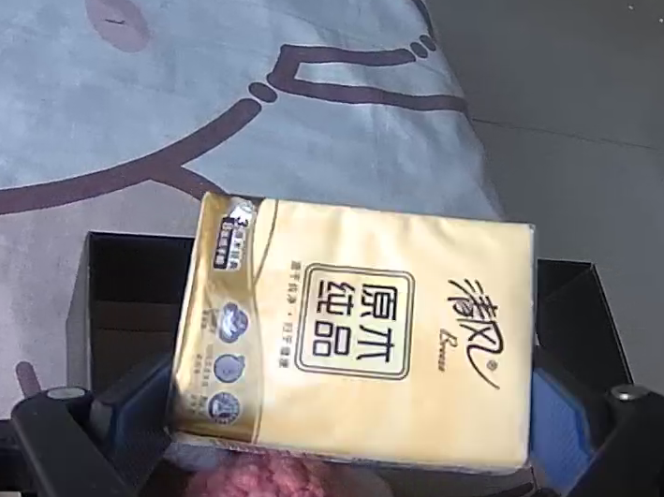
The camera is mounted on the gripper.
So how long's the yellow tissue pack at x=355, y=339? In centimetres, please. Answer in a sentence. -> Physically, the yellow tissue pack at x=355, y=339 is about 6.5 centimetres in length.
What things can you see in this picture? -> I can see a yellow pack with Chinese writing, a black box, a patterned cloth, something pink and bumpy, and two gripper jaws.
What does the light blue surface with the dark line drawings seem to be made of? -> It seems to be made of fabric.
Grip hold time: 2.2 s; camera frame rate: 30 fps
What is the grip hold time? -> The grip hold time is 2.2 s.
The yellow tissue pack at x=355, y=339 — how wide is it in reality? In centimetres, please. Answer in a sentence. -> A grasp on the yellow tissue pack at x=355, y=339 requires a jaw opening of about 4.6 centimetres.
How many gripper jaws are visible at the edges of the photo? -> Two gripper jaws are visible.
